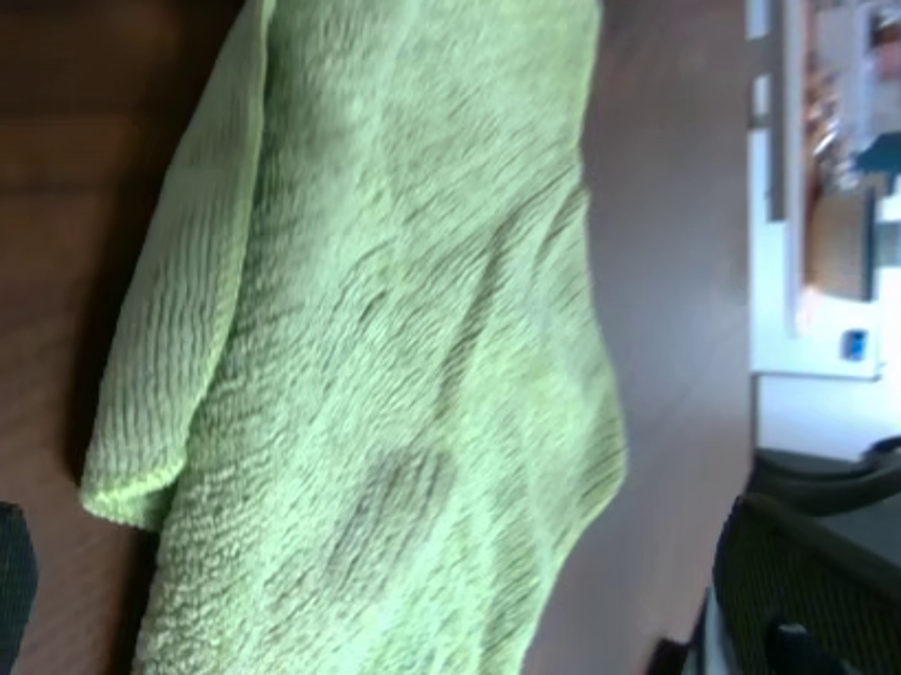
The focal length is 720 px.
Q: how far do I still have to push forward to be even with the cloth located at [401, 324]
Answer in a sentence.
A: To be level with the cloth located at [401, 324], the gripper must still advance 118 mm.
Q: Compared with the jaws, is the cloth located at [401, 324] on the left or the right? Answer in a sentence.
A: Compared with the jaws, the cloth located at [401, 324] is off to the right.
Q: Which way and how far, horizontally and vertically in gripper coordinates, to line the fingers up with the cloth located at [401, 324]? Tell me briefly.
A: The gripper should go 12 mm right and 35 mm down.
